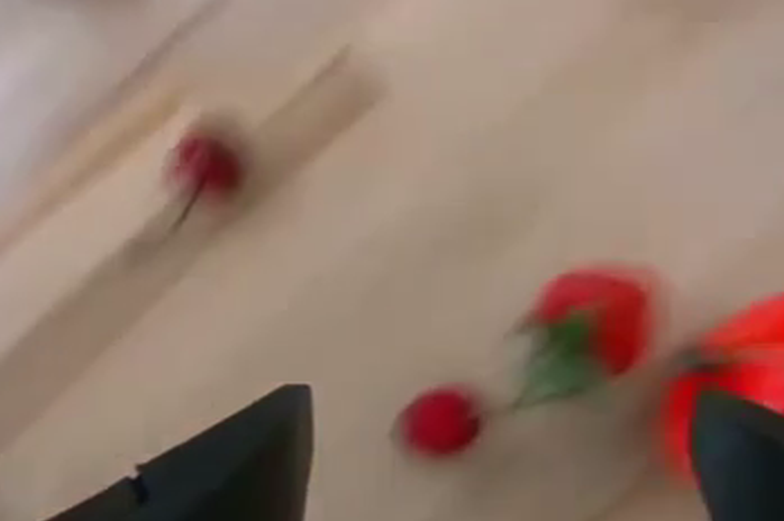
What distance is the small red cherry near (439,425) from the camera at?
The camera is 212 mm from the small red cherry near (439,425).
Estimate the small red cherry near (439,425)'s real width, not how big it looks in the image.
Something like 24 mm.
